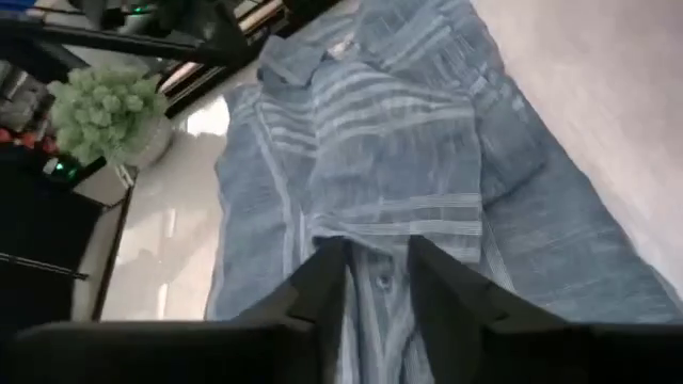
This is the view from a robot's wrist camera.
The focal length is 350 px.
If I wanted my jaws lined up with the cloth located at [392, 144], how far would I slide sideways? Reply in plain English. 3.1 cm right or so.
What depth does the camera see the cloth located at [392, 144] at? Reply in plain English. About 29.3 cm.
